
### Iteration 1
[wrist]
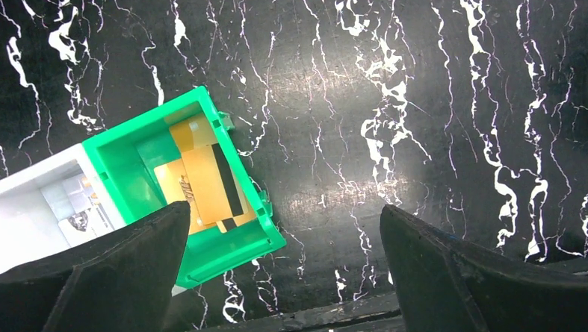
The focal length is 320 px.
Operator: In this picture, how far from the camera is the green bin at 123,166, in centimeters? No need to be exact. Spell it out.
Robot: Thirty-one centimetres
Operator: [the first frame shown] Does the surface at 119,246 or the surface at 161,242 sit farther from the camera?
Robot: The surface at 161,242
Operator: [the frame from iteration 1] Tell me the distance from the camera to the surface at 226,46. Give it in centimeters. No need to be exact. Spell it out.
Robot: Thirty-five centimetres

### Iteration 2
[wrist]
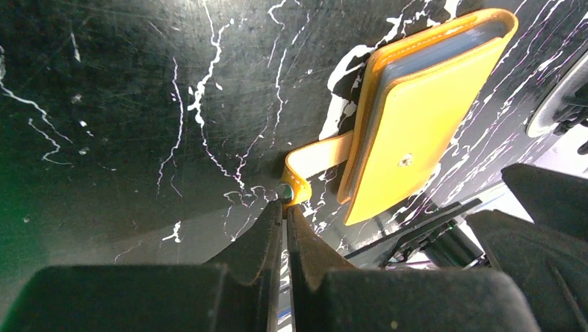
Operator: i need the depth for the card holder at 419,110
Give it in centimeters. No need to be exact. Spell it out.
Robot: Thirteen centimetres
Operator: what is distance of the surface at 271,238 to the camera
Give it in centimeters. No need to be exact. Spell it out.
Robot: Ten centimetres
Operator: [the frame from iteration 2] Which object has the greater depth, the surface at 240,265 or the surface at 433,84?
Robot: The surface at 433,84
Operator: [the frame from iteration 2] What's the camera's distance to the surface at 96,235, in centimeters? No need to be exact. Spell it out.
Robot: Eleven centimetres

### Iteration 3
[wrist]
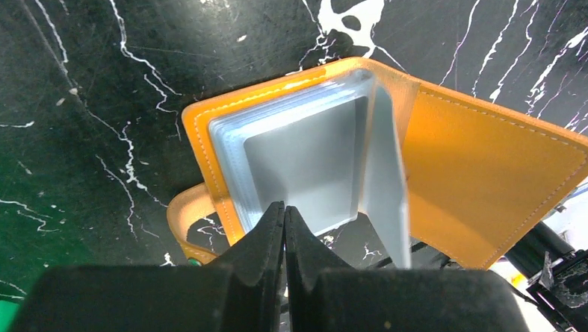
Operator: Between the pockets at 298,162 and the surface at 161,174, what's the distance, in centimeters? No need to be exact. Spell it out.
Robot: Six centimetres

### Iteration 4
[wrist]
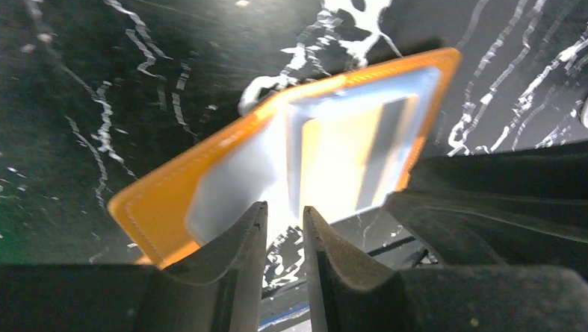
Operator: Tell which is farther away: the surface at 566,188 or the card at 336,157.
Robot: The card at 336,157
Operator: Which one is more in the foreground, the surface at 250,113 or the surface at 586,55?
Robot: The surface at 250,113
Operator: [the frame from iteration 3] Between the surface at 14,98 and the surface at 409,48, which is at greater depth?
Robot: The surface at 409,48
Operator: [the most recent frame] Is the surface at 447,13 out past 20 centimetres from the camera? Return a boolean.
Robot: False
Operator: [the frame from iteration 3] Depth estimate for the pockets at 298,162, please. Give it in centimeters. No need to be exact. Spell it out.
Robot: Fourteen centimetres
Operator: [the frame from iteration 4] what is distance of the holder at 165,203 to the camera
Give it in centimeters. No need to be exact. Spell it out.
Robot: Fourteen centimetres
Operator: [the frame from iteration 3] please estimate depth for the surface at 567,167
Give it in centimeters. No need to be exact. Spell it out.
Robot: Ten centimetres
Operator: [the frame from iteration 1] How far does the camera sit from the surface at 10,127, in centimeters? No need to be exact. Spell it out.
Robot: Thirty-five centimetres
